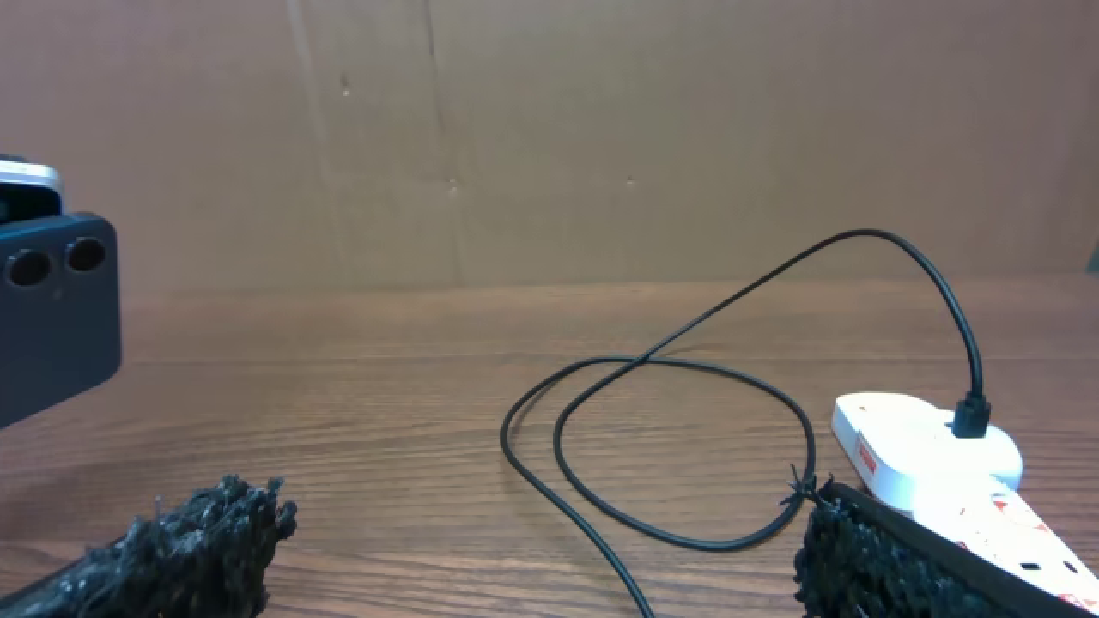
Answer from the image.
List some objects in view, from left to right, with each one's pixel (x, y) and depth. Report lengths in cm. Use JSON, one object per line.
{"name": "white power strip", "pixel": [904, 448], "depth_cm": 30.1}
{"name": "black power cable", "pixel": [972, 414], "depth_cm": 30.5}

